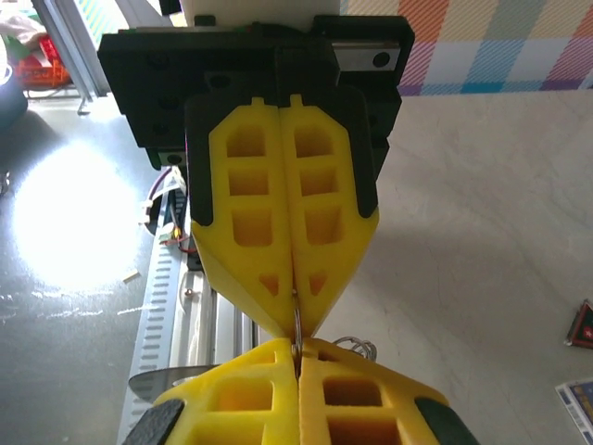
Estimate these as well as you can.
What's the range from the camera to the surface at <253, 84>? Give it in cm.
About 10.6 cm.
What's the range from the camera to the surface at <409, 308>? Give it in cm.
About 43.1 cm.
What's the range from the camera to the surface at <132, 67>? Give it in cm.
About 10.7 cm.
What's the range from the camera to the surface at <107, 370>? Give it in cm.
About 38.5 cm.
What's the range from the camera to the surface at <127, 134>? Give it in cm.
About 61.4 cm.
